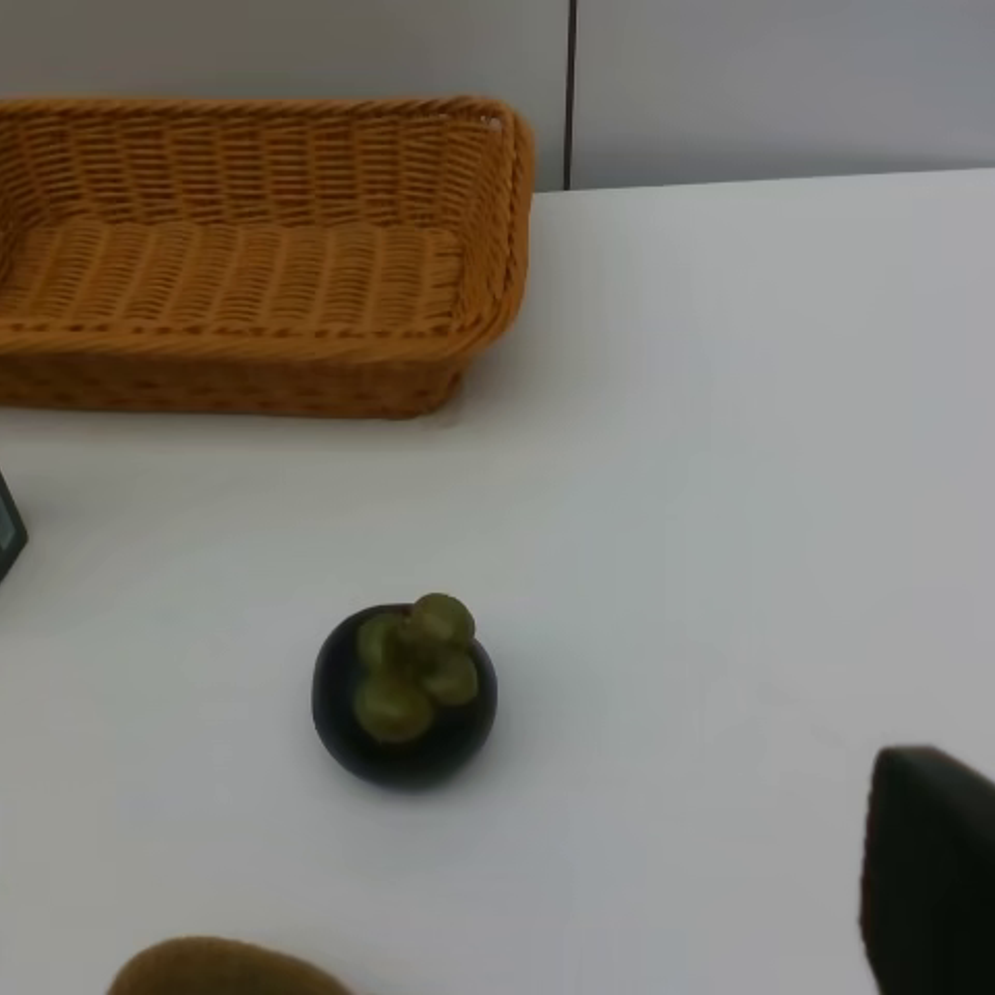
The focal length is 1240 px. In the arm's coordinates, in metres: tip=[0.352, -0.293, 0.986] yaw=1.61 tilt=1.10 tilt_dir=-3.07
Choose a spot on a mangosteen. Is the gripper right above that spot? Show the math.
Mangosteen: pixel (405, 691)
Where the gripper would land: below the picture
Offset right in the picture ≈ -0.011 m
Offset up in the picture ≈ 0.164 m
Picture right, in the arm's axes = (cos(yaw), sin(yaw)) = (cos(1.61), sin(1.61)) = (-0.039, 0.999)
Picture up, in the arm's axes = (-sin(yaw), cos(yaw)) = (-0.999, -0.039)
Move = offset right × picture right + offset up × picture up = -0.011 × (-0.039, 0.999) + 0.164 × (-0.999, -0.039) = (-0.163, -0.017) m
Goal = tip + move = (0.352, -0.293) + (-0.163, -0.017) = (0.189, -0.310) m
Length of the move = √((-0.163)² + (-0.017)²) = 0.164 m
Lined up (within 0.02 m)? 0.164 ≥ 0.02, so no
